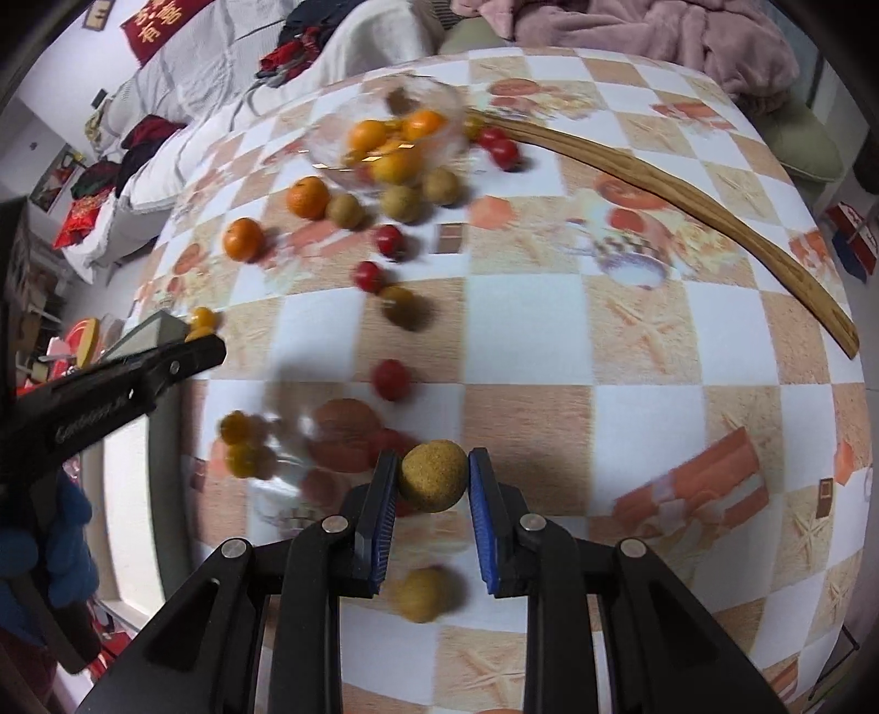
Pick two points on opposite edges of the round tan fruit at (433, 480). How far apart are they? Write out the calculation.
True span ~ 2.5 cm
Edges: (433, 440), (433, 513)
Apparent span = 513 - 440 = 73 px
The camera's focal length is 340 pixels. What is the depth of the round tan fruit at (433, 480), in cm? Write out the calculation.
Distance from the camera = focal length * true span / apparent span = 340 * 2.5 / 73 = 11.6 cm
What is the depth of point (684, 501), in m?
0.12
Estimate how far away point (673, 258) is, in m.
0.16
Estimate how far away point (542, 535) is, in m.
0.07
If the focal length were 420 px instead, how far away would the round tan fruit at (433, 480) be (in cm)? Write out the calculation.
Distance from the camera = focal length * true span / apparent span = 420 * 2.5 / 73 = 14.4 cm
